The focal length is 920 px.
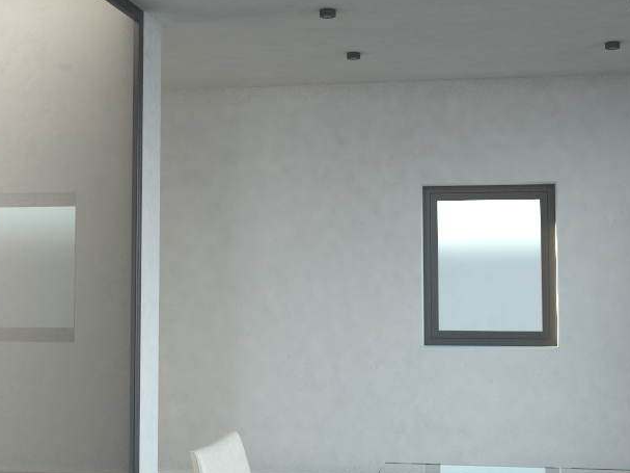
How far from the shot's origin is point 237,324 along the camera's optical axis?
641 cm

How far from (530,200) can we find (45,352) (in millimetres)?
3793

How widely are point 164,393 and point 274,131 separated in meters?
1.98

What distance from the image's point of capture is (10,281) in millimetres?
3271

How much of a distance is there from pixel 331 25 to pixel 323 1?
1.43ft

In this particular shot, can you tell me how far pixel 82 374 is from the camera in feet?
12.6

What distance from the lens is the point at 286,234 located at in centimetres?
636

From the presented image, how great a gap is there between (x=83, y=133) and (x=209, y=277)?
8.86ft

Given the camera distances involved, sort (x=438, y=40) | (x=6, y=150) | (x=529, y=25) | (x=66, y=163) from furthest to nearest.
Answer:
1. (x=438, y=40)
2. (x=529, y=25)
3. (x=66, y=163)
4. (x=6, y=150)

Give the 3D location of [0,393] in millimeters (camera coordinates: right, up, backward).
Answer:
(-1080, -537, -3202)

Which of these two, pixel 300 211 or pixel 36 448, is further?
pixel 300 211

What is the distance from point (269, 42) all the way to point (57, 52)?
174cm

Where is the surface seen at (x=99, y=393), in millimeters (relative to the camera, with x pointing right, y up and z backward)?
(-931, -675, -4015)

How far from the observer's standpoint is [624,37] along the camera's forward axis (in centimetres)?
504

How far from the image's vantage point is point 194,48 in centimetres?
530

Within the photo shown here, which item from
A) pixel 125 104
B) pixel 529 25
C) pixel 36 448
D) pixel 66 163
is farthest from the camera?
pixel 529 25

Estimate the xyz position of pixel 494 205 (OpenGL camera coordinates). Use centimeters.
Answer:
(124, 22, -633)

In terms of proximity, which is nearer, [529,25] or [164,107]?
[529,25]

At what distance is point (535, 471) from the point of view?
3160mm

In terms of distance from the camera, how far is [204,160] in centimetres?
649

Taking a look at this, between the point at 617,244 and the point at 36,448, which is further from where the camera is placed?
the point at 617,244

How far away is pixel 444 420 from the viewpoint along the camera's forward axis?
6.13 metres

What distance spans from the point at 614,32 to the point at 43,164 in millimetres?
3125
